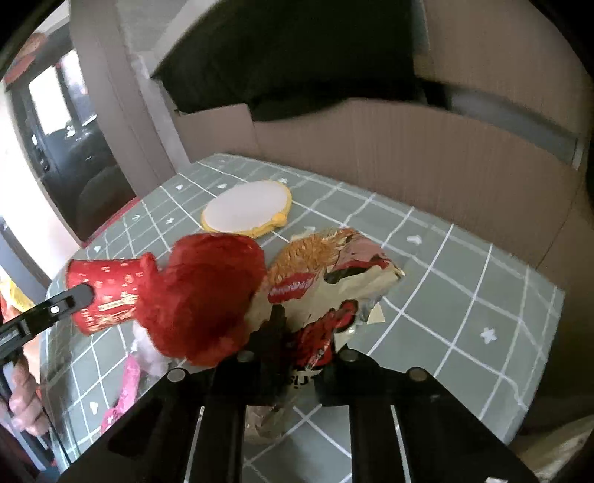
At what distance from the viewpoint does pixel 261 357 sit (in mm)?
81

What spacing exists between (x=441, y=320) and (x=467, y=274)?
0.052 m

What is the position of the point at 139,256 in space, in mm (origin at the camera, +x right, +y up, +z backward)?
(-206, -7, -249)

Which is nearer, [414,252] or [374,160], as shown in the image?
[414,252]

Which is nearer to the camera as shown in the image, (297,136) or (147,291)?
(147,291)

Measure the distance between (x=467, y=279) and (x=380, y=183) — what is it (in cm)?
14.3

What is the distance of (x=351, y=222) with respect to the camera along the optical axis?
218 millimetres

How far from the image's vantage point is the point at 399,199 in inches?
9.09

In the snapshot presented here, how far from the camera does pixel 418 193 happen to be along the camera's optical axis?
20.8 cm

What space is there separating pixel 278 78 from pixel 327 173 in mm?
142

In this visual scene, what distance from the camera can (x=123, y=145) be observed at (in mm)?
546

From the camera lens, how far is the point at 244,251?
151mm

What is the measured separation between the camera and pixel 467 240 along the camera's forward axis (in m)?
0.172

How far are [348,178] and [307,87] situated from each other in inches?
4.84

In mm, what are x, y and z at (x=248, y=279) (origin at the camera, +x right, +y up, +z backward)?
(-30, -18, -143)

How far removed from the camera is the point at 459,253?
0.544 ft

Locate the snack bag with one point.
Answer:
(334, 282)
